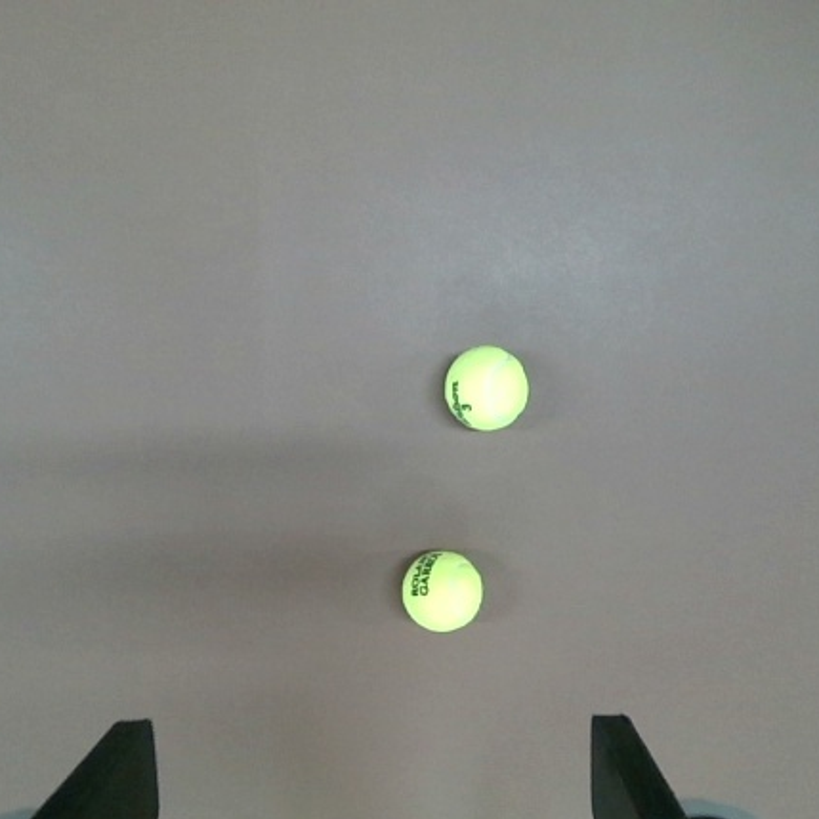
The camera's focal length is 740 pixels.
the ball seen at 487,382 less than 60 centimeters from the end effector fingertips
Return a boolean.

True

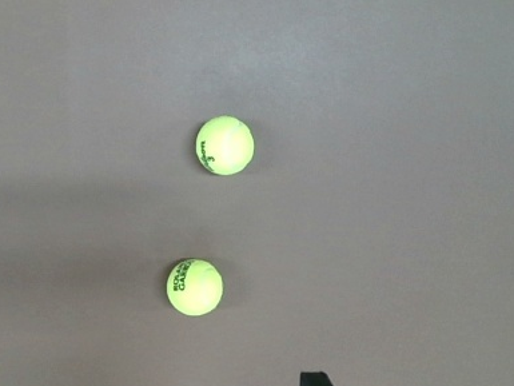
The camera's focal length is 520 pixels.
the ball seen at 224,139 less than 34 centimeters from the end effector fingertips
Return a boolean.

False

